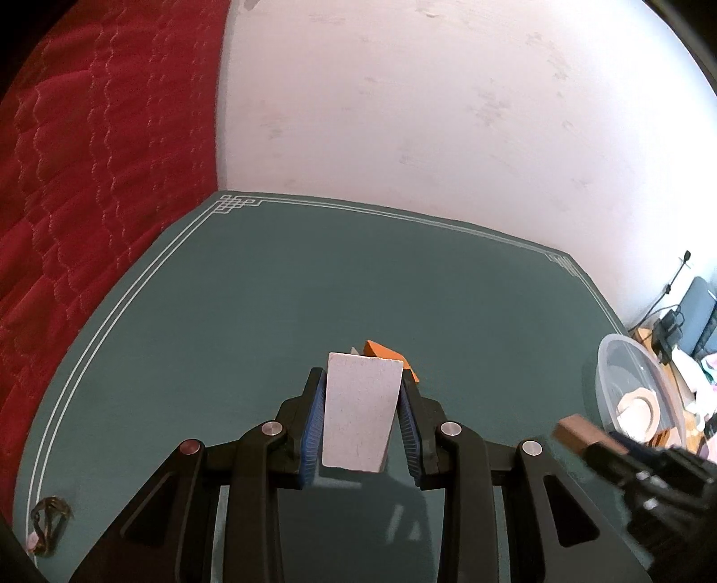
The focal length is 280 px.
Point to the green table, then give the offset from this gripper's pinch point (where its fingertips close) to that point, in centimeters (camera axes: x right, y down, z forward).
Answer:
(269, 292), offset (-9.1, -4.7, 14.2)

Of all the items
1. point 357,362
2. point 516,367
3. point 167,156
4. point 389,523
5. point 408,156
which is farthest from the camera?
point 408,156

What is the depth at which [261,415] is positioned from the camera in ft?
0.57

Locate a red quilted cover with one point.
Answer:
[90, 180]

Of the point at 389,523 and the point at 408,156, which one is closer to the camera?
the point at 389,523

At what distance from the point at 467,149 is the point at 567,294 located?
0.31 m

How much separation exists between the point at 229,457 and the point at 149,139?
394mm

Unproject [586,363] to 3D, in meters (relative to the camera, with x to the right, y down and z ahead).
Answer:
(0.285, 0.075, 0.251)

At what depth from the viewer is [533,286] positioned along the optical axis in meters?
0.36

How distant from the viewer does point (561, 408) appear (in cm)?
20.4

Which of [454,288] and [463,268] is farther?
[463,268]

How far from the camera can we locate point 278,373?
0.20 meters

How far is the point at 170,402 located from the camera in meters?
0.16

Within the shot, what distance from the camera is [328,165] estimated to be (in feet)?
1.55

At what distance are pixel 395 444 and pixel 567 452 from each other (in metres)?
0.17

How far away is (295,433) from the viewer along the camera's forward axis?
0.07 m

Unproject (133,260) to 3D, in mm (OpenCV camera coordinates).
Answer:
(-296, -57, 271)

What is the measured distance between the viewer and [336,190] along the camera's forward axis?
0.50 meters

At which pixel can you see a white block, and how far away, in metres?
(361,415), 0.108 metres

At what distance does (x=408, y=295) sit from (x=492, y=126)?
37.5 centimetres
